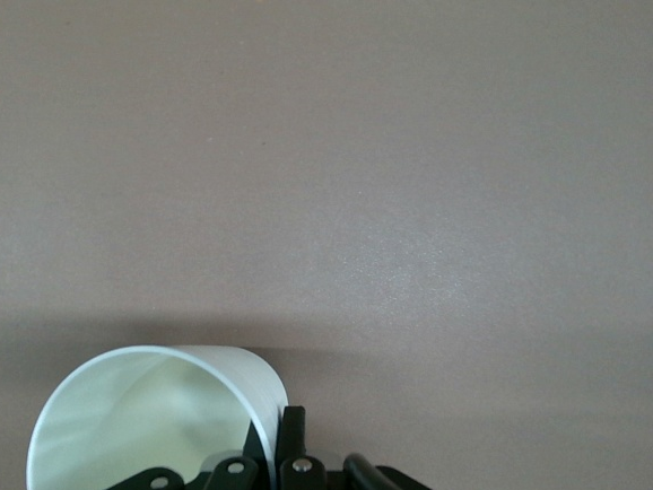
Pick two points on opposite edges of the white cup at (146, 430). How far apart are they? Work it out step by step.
Physical size ≈ 8.2 cm
Edges: (32, 437), (277, 423)
Size in pixels = √((277 - 32)² + (437 - 423)²) = 245 px
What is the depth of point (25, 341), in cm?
20.3
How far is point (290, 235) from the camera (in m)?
0.210
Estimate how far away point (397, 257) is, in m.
0.211
